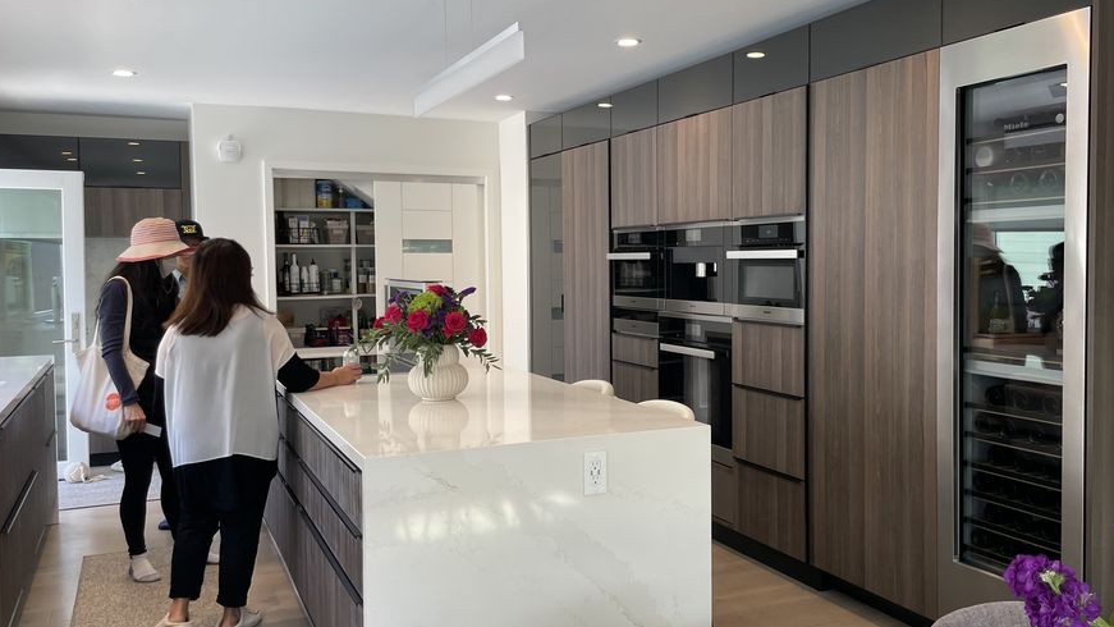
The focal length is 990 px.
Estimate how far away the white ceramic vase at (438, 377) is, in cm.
331.1
